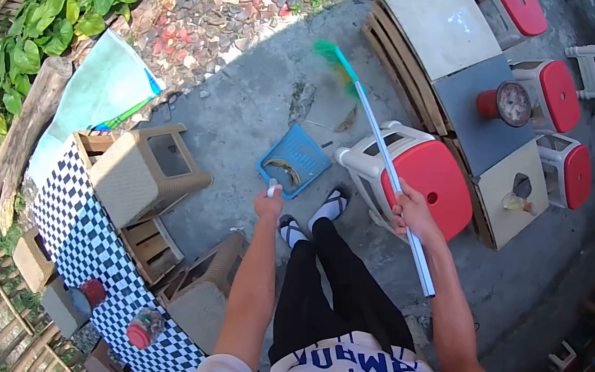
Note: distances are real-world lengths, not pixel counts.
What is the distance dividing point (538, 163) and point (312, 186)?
1132 millimetres

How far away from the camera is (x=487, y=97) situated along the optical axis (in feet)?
2.705

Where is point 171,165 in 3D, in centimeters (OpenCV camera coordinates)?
(-65.3, -11.2, 132.3)

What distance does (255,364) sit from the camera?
12.26 inches

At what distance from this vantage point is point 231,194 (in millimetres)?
1357

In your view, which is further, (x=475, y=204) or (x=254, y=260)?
(x=475, y=204)

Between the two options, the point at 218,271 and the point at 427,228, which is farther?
the point at 218,271

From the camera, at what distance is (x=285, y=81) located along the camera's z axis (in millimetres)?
1261

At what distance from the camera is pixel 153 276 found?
1.076 meters

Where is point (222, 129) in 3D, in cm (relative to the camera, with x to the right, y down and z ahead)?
(-37.4, -27.7, 132.0)

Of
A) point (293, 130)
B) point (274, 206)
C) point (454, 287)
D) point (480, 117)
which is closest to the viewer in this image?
point (454, 287)

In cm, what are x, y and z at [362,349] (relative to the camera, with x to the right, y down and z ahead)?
(9.6, 26.1, 37.7)

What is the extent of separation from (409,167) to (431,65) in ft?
1.441

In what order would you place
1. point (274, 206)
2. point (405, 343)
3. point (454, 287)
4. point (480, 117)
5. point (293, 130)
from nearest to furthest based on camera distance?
point (454, 287)
point (405, 343)
point (274, 206)
point (480, 117)
point (293, 130)

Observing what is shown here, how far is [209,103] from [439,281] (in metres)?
1.270

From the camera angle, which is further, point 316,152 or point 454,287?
point 316,152

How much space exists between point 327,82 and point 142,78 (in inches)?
37.01

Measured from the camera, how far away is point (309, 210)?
1.340m

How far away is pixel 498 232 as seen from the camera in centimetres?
101.2

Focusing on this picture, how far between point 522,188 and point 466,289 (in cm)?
85.3

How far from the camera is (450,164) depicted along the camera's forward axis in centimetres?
74.6

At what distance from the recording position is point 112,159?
894 millimetres

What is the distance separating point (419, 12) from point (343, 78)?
0.425 metres
